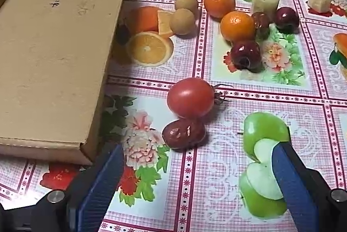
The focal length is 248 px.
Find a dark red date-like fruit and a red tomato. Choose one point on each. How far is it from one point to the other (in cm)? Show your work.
Dark red date-like fruit: pixel (183, 134), depth ≈ 17.1 cm
Red tomato: pixel (190, 97), depth ≈ 17.7 cm
Gap in the image plane ≈ 2.6 cm
Depth gap = 17.7 - 17.1 = 0.6 cm
Total distance = √(gap in the image plane² + depth gap²) = √(2.6² + 0.6²) = 2.7 cm
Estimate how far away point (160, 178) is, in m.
0.164
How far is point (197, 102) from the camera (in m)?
0.177
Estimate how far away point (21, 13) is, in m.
0.254
